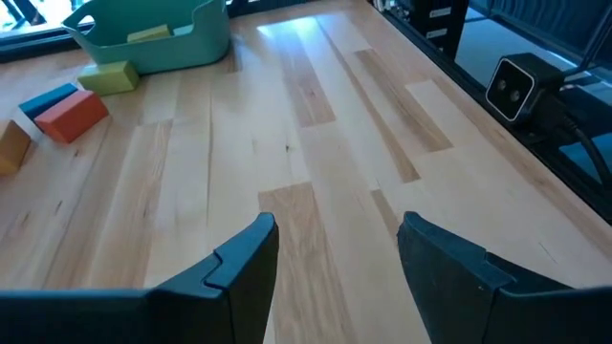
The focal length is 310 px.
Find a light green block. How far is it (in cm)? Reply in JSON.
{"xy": [107, 79], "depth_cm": 40.4}
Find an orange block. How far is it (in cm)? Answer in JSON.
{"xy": [77, 113], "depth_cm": 35.2}
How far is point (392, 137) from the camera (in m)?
0.30
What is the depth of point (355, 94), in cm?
35.3
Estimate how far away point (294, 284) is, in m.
0.21
